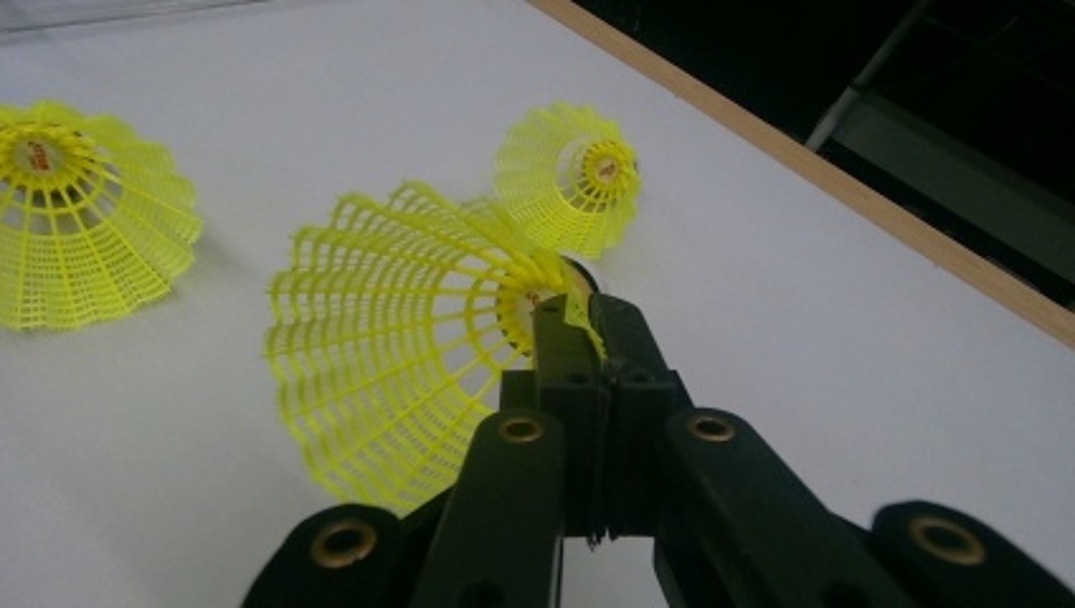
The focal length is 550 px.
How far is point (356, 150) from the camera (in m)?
0.25
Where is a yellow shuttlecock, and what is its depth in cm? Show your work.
Pixel: (100, 221)
Opposite edges: (100, 117), (100, 320)
Apparent size = 320 - 117 = 203 px
Real size ~ 6.1 cm
Distance from the camera = focal length * real size / apparent size = 550 * 6.1 / 203 = 16.5 cm
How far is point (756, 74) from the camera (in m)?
1.64
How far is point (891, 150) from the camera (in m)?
1.47
